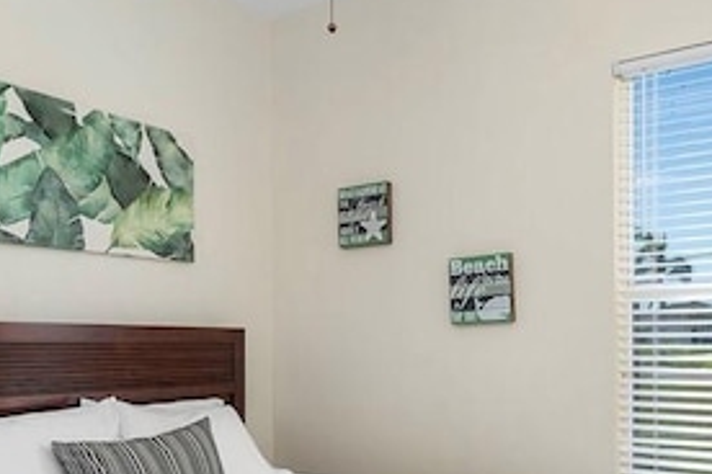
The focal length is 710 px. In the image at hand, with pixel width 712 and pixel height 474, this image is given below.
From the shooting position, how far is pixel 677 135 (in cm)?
281

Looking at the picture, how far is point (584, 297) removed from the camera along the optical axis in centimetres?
287

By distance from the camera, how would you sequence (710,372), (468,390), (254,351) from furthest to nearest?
(254,351)
(468,390)
(710,372)

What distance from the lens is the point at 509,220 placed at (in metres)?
3.12

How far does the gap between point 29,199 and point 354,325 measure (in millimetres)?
1511

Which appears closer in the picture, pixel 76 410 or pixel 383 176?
pixel 76 410

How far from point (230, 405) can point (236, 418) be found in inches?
9.0

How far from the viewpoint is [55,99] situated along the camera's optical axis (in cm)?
311

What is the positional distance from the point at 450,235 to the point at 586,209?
65cm

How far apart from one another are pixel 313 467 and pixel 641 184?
6.95 ft

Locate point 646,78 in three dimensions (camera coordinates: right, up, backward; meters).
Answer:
(1.18, 0.62, -2.91)

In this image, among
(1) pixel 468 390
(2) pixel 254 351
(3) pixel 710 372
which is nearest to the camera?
(3) pixel 710 372

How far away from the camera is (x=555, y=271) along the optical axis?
9.72 ft

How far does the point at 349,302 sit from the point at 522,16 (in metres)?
1.54

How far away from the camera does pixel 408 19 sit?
360 cm

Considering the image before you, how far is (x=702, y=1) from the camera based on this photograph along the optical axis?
2768mm

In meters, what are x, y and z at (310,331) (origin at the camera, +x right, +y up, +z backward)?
(-0.22, -0.51, -3.76)

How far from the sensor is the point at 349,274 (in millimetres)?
3633

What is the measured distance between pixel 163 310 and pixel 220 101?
112 cm

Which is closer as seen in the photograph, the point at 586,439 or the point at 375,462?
the point at 586,439

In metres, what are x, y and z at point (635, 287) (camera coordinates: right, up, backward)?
(1.14, -0.21, -2.81)

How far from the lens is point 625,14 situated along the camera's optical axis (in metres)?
2.94

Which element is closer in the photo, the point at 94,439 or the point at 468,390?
the point at 94,439
